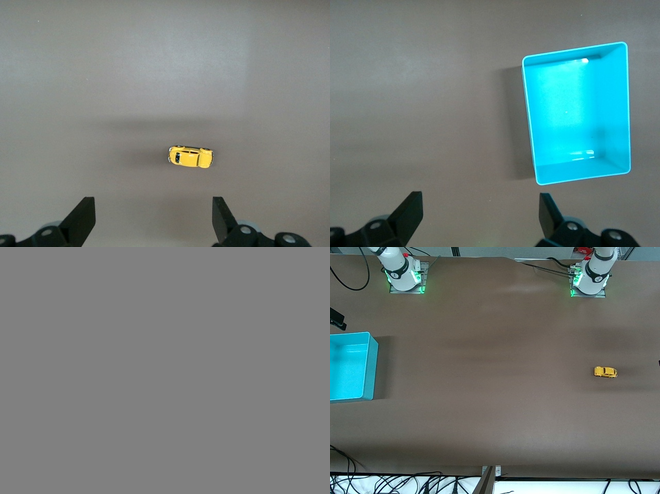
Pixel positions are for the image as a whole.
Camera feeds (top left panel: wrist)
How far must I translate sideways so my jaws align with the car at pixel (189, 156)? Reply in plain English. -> To be in line with the car at pixel (189, 156), the fingertips should slide 2.5 inches right.
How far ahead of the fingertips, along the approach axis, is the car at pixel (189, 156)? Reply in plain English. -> The fingertips would draw even with the car at pixel (189, 156) after a forward move of 12.1 inches.
